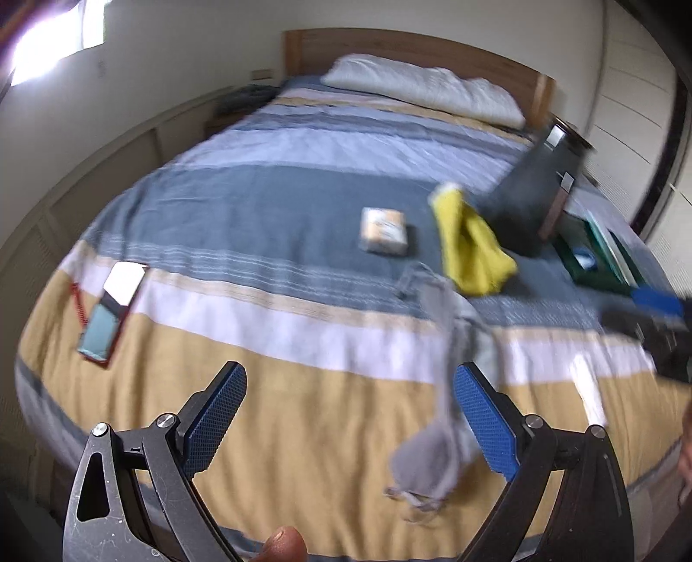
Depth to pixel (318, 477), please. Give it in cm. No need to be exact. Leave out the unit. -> 18
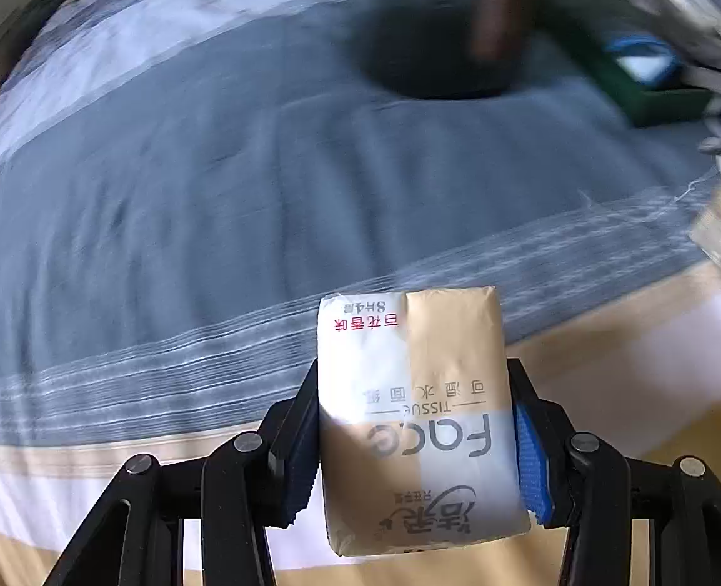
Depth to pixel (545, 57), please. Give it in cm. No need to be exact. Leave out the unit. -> 22
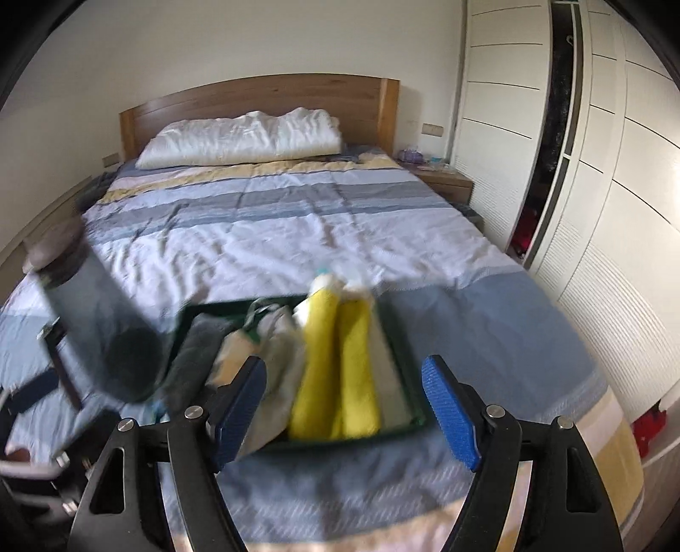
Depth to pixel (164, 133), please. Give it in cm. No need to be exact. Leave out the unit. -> 100
